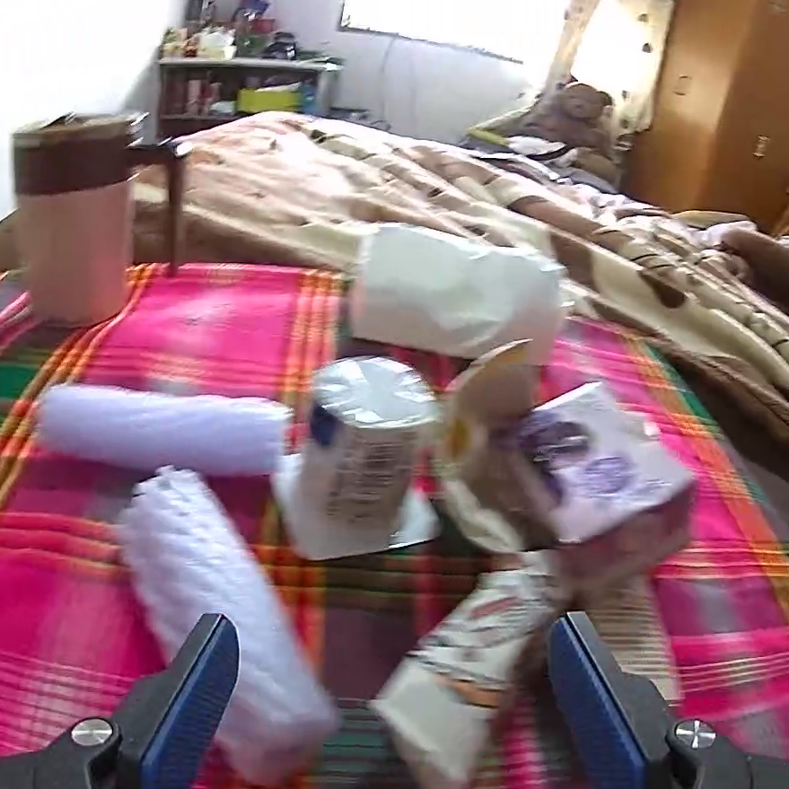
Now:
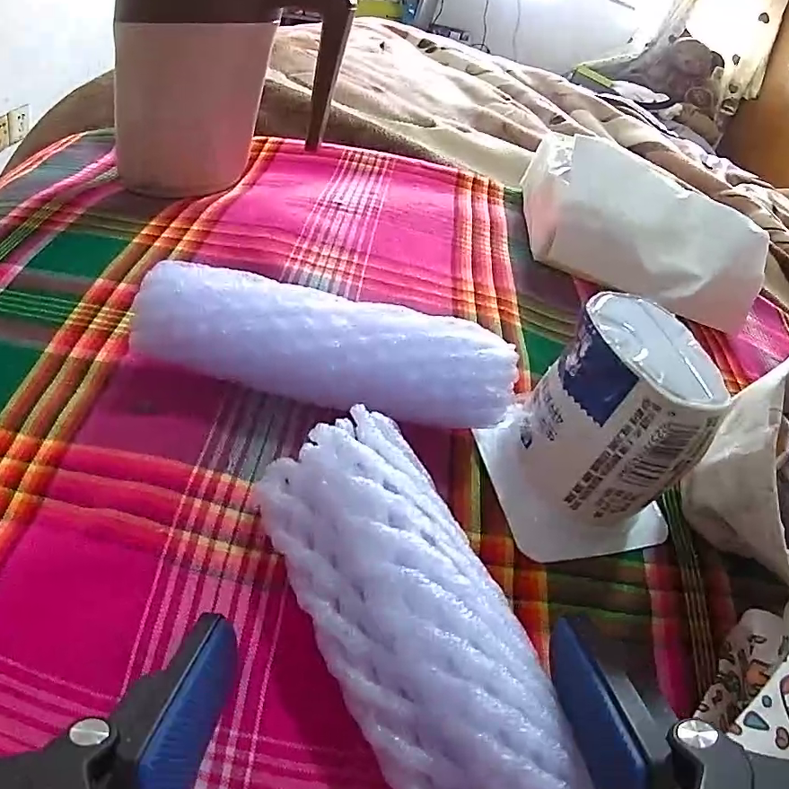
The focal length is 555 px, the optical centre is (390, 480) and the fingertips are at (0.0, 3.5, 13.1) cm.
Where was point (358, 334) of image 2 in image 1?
[177, 419]
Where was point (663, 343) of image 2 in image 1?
[381, 387]
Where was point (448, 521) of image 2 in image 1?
[226, 531]
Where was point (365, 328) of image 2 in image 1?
[182, 415]
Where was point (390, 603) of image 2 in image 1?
[180, 581]
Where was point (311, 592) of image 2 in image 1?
[142, 584]
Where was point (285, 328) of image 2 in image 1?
[133, 422]
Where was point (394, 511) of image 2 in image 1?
[180, 526]
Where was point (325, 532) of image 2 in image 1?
[147, 547]
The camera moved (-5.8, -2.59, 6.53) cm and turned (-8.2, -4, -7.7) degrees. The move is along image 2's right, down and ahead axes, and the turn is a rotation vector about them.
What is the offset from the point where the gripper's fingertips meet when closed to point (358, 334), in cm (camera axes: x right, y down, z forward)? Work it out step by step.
In image 1: (177, 419)
Lens distortion: too large to triangulate
Estimated depth ≈ 14.9 cm
Right of the camera = (x − centre x) × depth / focal length = (358 − 390) × 14.9 / 555 = -0.9 cm
Down from the camera = (y − centre y) × depth / focal length = (334 − 480) × 14.9 / 555 = -3.9 cm
Offset = (right, down, depth) − fingertips = (-0.9, -3.9, 14.9) − (0.0, 3.5, 13.1) = (-0.9, -7.4, 1.8) cm
If I closed now, would that point be between the fingertips? no
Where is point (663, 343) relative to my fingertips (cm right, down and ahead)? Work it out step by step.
In image 1: (381, 387)
Lens distortion: too large to triangulate
Estimated depth ≈ 13.2 cm
Right of the camera ≈ 7.3 cm
Down from the camera ≈ -3.6 cm
Offset = (right, down, depth) − fingertips = (7.3, -3.6, 13.2) − (0.0, 3.5, 13.1) = (7.3, -7.1, 0.1) cm
If I closed now, would that point be between the fingertips? no
